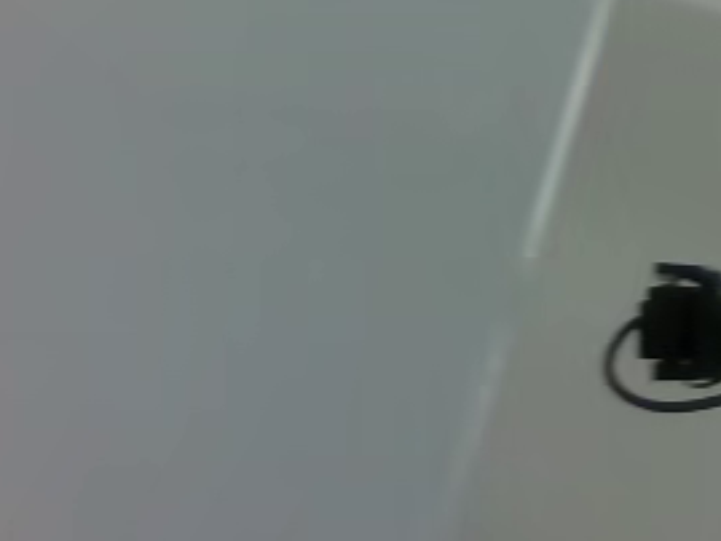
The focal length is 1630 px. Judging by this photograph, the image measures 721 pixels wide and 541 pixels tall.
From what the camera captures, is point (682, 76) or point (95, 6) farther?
point (682, 76)

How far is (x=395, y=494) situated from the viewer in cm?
74.1

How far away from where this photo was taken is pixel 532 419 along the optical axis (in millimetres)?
1757

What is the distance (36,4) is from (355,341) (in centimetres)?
22.9

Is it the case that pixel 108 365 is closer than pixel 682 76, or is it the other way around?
pixel 108 365

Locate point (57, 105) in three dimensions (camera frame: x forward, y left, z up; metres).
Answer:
(0.789, 0.144, 0.079)

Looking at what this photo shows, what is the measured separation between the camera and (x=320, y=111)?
0.790 metres

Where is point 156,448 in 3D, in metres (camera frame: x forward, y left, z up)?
(0.745, 0.091, -0.080)

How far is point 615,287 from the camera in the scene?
1809mm

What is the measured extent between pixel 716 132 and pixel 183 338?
1.237 metres

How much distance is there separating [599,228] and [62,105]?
3.671 feet

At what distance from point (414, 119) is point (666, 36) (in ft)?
3.899

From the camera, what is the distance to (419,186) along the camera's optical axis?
2.561ft

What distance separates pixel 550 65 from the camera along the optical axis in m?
0.800

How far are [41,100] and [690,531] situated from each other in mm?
1126

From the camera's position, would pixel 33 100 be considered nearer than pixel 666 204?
Yes

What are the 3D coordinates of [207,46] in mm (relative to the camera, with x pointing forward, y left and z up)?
(798, 74, 109)

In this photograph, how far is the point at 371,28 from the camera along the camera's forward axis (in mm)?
802

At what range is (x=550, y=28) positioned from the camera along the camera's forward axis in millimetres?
805

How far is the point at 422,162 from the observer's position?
0.784 metres

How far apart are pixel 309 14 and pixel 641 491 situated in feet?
3.469
